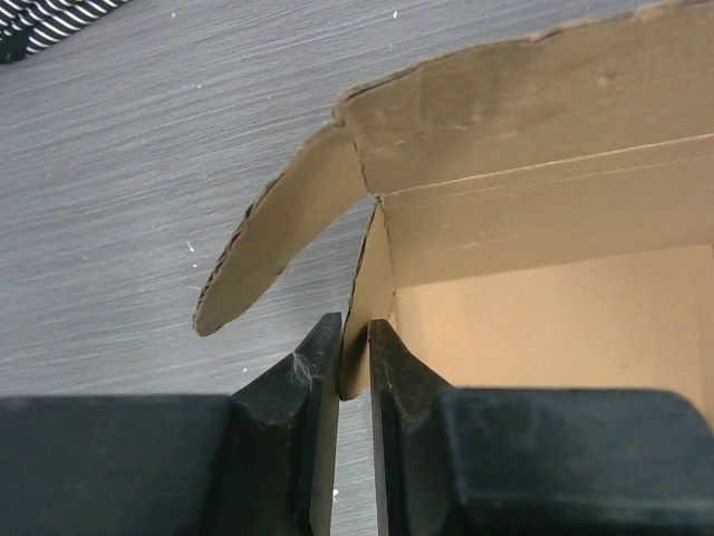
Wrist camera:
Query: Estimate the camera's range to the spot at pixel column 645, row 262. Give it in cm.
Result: 33.7 centimeters
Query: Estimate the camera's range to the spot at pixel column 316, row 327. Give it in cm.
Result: 12.9 centimeters
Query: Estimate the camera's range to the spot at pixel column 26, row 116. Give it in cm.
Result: 40.3 centimeters
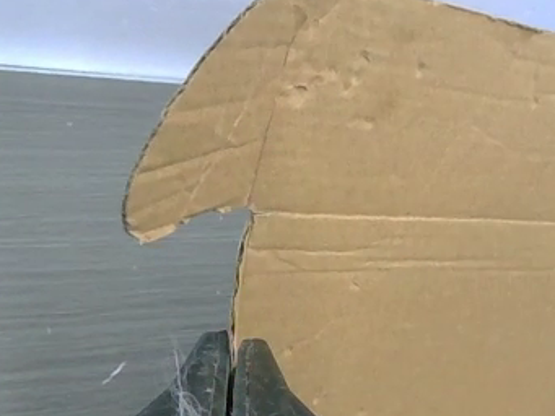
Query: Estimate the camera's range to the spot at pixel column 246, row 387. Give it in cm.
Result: 10.8 centimeters
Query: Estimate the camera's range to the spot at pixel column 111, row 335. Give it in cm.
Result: 44.7 centimeters
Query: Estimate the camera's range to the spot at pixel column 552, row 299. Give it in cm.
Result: 25.0 centimeters
